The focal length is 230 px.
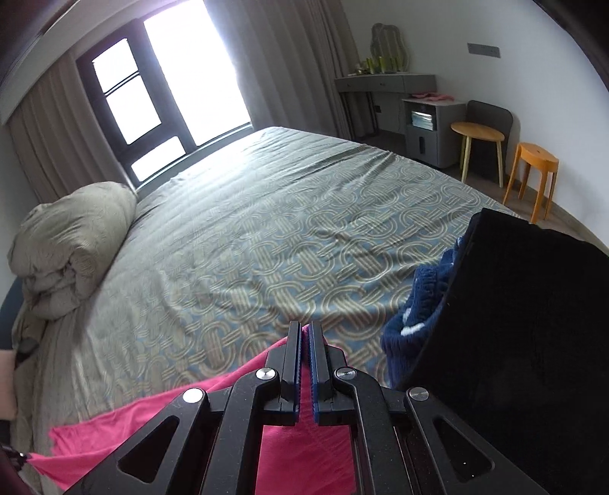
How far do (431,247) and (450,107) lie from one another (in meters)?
1.68

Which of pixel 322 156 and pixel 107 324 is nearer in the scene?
pixel 107 324

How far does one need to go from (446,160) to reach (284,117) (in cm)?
157.8

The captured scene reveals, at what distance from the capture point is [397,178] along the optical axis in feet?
1.51

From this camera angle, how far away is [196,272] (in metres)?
0.43

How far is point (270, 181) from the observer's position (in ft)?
2.05

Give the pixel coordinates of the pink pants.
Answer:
(130, 418)

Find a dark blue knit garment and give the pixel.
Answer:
[419,301]

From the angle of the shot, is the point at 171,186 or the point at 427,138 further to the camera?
the point at 427,138

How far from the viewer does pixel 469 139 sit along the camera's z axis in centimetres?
106.7

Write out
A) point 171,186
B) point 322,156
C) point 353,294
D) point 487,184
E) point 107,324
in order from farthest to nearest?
point 487,184 → point 171,186 → point 322,156 → point 107,324 → point 353,294

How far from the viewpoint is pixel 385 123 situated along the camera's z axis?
2127 millimetres

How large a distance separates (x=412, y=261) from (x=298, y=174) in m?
0.42

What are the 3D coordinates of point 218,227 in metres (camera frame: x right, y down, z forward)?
(-0.207, -0.087, 0.524)

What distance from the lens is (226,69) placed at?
157.7cm

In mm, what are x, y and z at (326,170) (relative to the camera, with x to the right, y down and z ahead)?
(52, -242, 571)

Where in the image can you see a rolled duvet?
(69, 244)

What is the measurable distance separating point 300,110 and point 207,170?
1654mm

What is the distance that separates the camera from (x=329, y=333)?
10.55 inches

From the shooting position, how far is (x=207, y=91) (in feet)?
5.38
